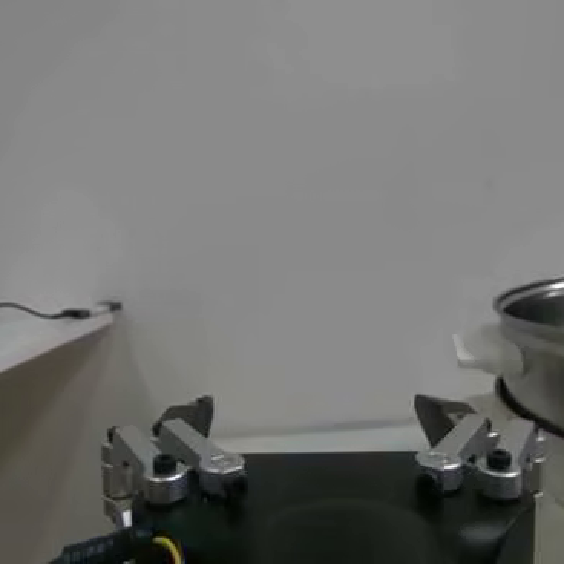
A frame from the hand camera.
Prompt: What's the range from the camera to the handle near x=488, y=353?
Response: 37.5 cm

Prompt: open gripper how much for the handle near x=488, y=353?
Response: 4.2 cm

